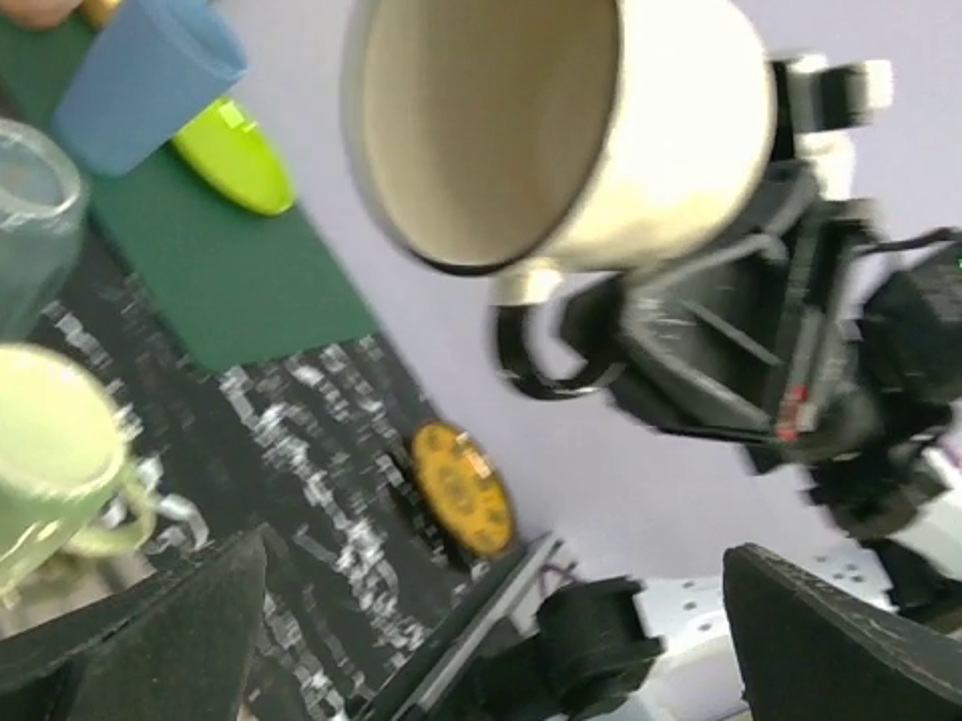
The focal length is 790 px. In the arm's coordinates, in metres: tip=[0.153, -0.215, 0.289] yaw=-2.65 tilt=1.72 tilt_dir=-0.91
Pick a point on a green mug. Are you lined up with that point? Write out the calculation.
Green mug: pixel (15, 440)
Spot straight below the gripper: left of the picture
Gap right in the picture ≈ -0.065 m, ignoring height (the point only appears right of the landing spot because of the viewpoint)
Gap up in the picture ≈ 0.138 m
Picture right, in the arm's axes = (cos(yaw), sin(yaw)) = (cos(-2.65), sin(-2.65)) = (-0.882, -0.472)
Picture up, in the arm's axes = (-sin(yaw), cos(yaw)) = (0.472, -0.882)
Move = gap right × picture right + gap up × picture up = -0.065 × (-0.882, -0.472) + 0.138 × (0.472, -0.882) = (0.122, -0.091) m
Target = tip + move = (0.153, -0.215) + (0.122, -0.091) = (0.275, -0.306) m
Length of the move = √(0.122² + (-0.091)²) = 0.152 m
Lined up (within 0.02 m)? 0.152 ≥ 0.02, so no
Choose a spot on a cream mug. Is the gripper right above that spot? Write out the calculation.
Cream mug: pixel (551, 123)
Spot straight below the gripper: left of the picture
Gap right in the picture ≈ -0.029 m, ignoring height (the point only appears right of the landing spot because of the viewpoint)
Gap up in the picture ≈ 0.121 m
Picture right, in the arm's axes = (cos(yaw), sin(yaw)) = (cos(-2.65), sin(-2.65)) = (-0.882, -0.472)
Picture up, in the arm's axes = (-sin(yaw), cos(yaw)) = (0.472, -0.882)
Move = gap right × picture right + gap up × picture up = -0.029 × (-0.882, -0.472) + 0.121 × (0.472, -0.882) = (0.083, -0.093) m
Target = tip + move = (0.153, -0.215) + (0.083, -0.093) = (0.236, -0.308) m
Length of the move = √(0.083² + (-0.093)²) = 0.125 m
Lined up (within 0.02 m)? 0.125 ≥ 0.02, so no
